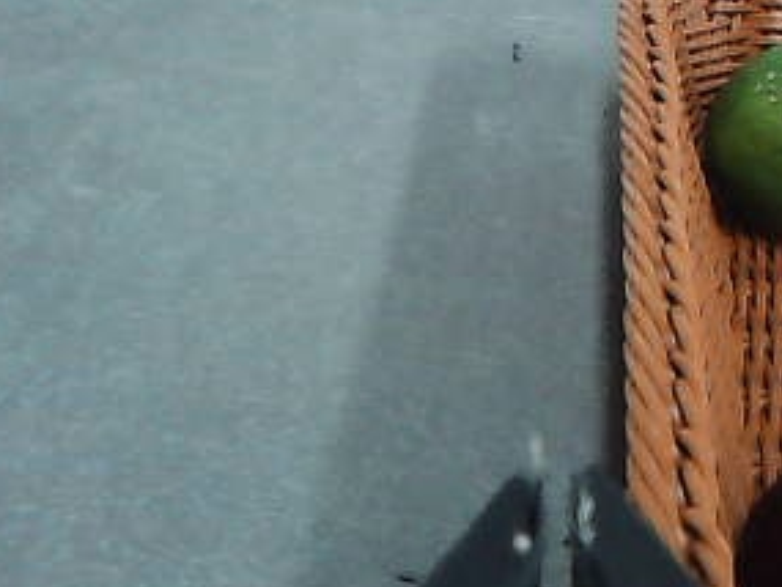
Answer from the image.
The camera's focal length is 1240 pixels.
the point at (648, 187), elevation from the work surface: 0.065 m
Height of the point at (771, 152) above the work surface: 0.048 m
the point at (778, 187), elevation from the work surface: 0.039 m
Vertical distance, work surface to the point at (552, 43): 0.000 m
